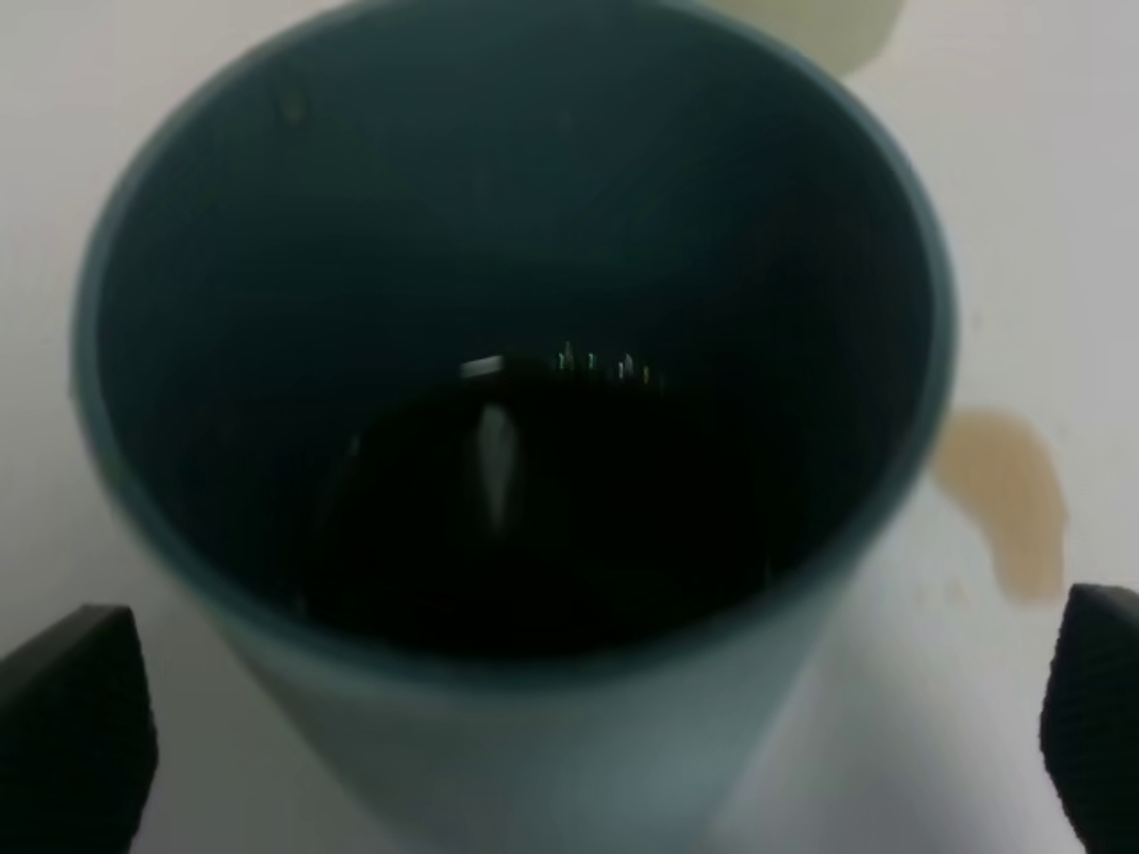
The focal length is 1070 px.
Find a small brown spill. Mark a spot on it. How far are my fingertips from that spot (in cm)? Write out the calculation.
Where the fingertips would meet: pixel (607, 708), depth ≈ 12.0 cm
Small brown spill: pixel (993, 467), depth ≈ 17.2 cm
Forward = object depth - fingertip depth = 17.2 - 12.0 = 5.2 cm
Right of the fingertips ≈ 6.4 cm
Down from the fingertips ≈ -2.5 cm
Total distance = √(forward² + right² + down²) = √(5.2² + 6.4² + (-2.5)²) = 8.6 cm
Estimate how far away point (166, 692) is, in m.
0.148
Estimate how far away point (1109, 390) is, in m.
0.182
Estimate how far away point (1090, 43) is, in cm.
23.5
